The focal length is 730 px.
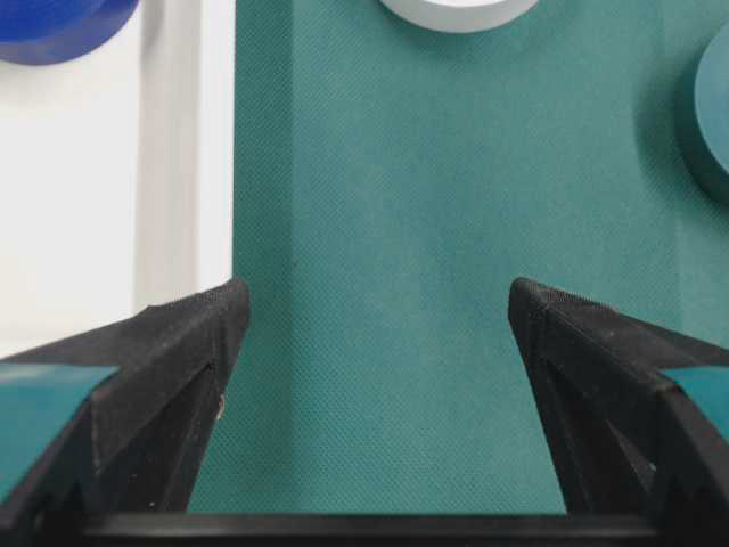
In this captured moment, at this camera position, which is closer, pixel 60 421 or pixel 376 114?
pixel 60 421

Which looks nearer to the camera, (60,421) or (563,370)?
(60,421)

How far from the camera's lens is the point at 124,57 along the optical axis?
25.0cm

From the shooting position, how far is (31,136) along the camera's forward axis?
0.810 ft

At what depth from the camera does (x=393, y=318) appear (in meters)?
0.237

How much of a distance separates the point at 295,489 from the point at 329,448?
1.7cm

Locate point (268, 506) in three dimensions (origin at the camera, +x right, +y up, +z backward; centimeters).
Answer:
(-2.7, -7.6, -22.9)

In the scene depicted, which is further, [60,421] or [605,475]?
[605,475]

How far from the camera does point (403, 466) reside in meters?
0.230

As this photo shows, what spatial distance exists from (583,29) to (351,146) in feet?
0.298

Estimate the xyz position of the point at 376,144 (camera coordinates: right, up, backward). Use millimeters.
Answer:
(8, 42, -246)

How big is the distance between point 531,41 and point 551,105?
24 mm

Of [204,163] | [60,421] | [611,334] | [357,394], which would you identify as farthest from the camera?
[357,394]

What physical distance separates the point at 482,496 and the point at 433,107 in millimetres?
129

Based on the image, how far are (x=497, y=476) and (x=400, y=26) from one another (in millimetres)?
155

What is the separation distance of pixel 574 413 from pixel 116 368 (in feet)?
0.267

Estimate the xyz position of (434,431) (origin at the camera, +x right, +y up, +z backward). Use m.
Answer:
(0.026, -0.052, -0.231)

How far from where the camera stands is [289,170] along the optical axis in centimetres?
24.5

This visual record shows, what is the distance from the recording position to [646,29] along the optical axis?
0.819ft

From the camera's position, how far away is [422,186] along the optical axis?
0.243 m

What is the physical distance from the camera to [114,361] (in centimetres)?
10.7

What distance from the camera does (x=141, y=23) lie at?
25.2 centimetres

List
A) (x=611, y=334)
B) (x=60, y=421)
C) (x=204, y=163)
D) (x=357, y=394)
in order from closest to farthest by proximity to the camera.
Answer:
(x=60, y=421)
(x=611, y=334)
(x=204, y=163)
(x=357, y=394)
